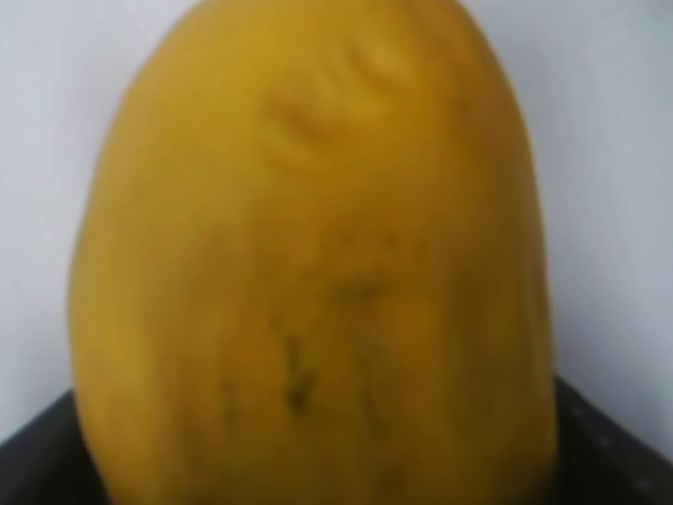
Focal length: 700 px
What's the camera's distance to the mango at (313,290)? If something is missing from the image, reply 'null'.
I'd say 0.070 m.
